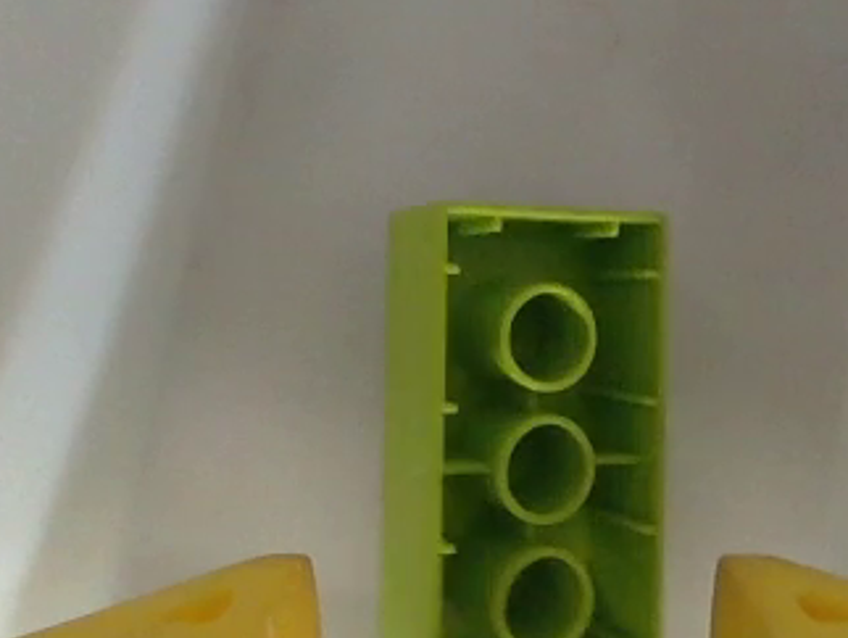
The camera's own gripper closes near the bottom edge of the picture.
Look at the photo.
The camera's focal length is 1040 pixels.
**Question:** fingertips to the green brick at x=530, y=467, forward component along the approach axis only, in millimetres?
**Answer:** 36

